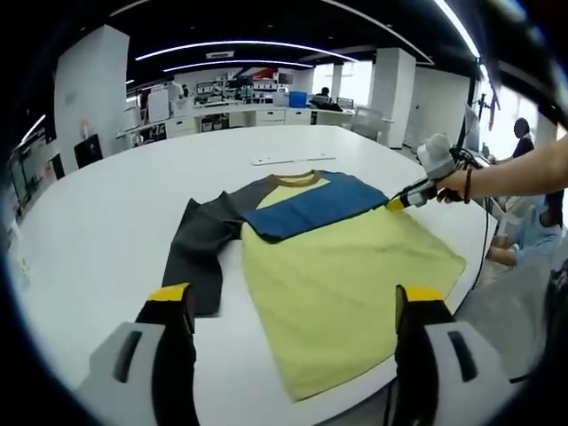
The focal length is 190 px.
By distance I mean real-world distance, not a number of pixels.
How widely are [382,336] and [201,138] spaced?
100.4 centimetres

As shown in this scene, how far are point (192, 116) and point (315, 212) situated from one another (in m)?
2.20

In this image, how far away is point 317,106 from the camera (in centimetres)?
262.0

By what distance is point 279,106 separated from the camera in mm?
2610

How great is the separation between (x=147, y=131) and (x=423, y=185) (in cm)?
346.6

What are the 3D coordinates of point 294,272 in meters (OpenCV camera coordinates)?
(0.003, 0.084, 0.239)

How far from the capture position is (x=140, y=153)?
0.67 meters

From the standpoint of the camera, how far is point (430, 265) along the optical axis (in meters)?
0.25

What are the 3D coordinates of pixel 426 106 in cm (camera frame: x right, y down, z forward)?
(358.6, -272.6, 348.4)

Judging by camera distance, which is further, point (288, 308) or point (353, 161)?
point (353, 161)

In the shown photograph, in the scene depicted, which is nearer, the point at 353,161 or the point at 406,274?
the point at 406,274

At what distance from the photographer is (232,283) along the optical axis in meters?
0.22

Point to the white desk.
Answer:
(115, 213)

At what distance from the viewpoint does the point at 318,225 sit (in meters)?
0.31

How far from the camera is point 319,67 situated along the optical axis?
5.72m

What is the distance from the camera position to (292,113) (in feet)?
7.78

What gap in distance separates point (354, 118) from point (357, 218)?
303.1 cm

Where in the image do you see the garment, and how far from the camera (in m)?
[328, 266], 0.249 m
